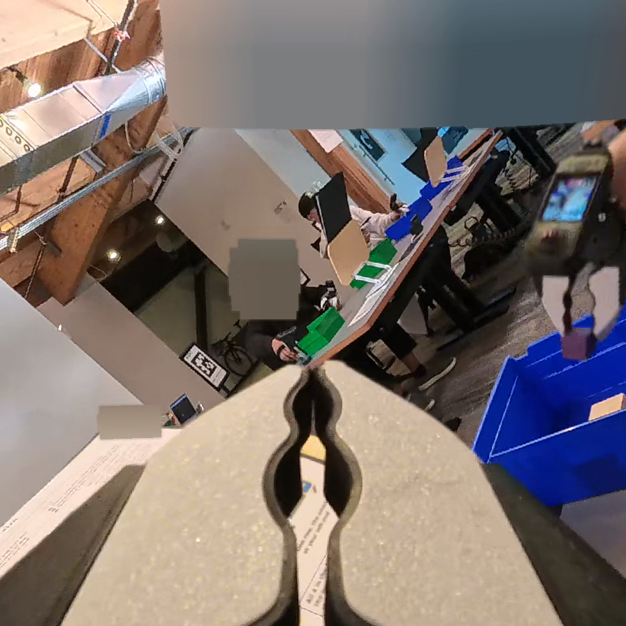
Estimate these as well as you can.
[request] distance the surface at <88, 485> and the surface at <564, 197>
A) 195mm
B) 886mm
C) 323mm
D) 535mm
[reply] D
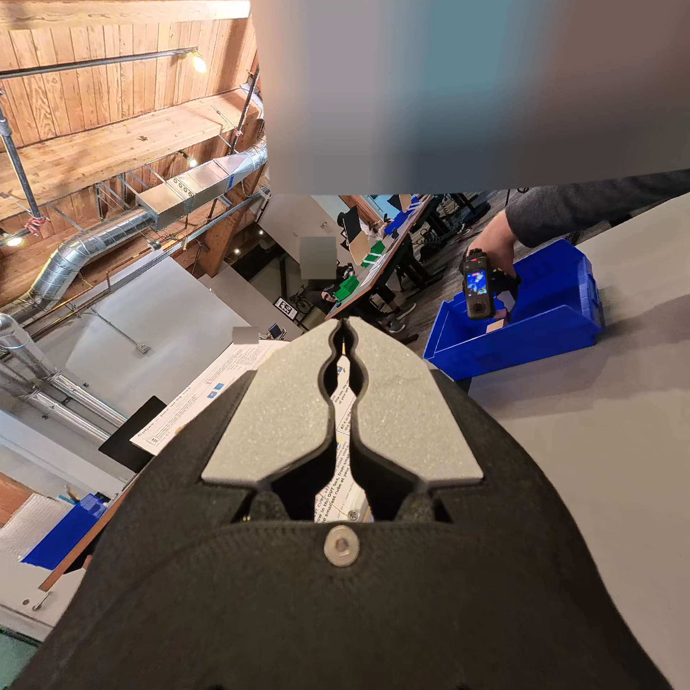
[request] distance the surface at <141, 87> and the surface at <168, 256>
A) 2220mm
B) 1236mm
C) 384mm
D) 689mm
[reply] A
